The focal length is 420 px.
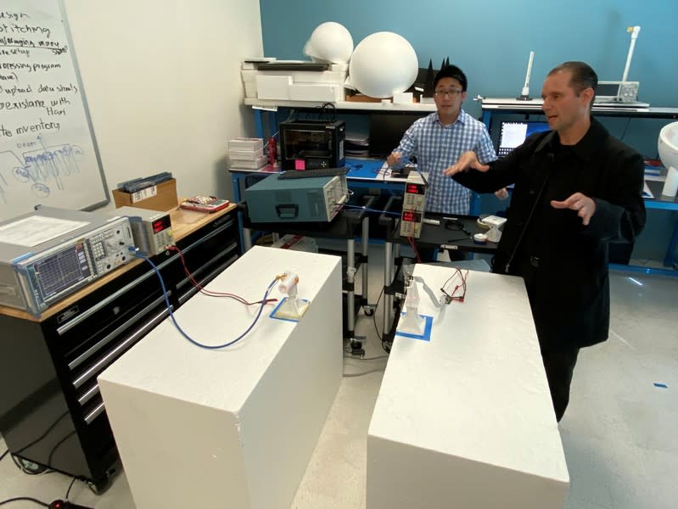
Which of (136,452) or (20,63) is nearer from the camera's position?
(136,452)

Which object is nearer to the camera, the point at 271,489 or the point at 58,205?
the point at 271,489

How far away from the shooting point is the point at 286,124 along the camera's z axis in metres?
2.95

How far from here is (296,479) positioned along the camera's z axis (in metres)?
1.64

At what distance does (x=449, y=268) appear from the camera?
1798 mm

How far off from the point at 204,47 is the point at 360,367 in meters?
2.50

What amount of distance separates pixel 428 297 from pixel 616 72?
2.85 meters

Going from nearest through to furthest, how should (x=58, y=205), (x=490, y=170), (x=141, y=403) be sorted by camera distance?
1. (x=141, y=403)
2. (x=490, y=170)
3. (x=58, y=205)

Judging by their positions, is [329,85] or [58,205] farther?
[329,85]

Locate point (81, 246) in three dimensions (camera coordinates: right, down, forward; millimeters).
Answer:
(-919, -29, 1494)

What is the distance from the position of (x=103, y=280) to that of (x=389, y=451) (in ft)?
4.07

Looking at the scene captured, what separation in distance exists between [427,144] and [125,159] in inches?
71.6

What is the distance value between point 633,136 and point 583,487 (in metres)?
2.81

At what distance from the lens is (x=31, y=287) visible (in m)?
1.32

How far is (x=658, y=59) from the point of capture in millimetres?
3092

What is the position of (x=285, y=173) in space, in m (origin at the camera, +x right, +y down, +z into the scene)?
(-0.30, -0.46, 2.35)

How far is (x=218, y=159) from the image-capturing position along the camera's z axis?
11.1ft

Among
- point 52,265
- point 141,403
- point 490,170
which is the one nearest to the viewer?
point 141,403

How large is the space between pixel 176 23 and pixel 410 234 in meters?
2.11

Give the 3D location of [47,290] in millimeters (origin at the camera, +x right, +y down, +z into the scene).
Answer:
(-967, 119, 1385)

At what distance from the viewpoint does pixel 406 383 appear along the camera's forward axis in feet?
3.85

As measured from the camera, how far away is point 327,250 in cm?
337

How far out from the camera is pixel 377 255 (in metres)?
3.76
